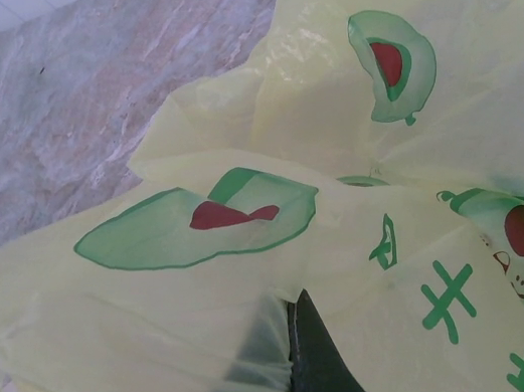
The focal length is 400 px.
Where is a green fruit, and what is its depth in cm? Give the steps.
Pixel: (394, 54)
Edges: (381, 11), (413, 122)
Span in pixels = √((413 - 381)² + (122 - 11)²) = 116 px
True span ≈ 5.7 cm
Depth = focal length · true span / span in pixels = 400 · 5.7 / 116 = 19.7 cm
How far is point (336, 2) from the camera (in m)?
0.183
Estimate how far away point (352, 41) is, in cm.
18.7
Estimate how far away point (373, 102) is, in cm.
20.1
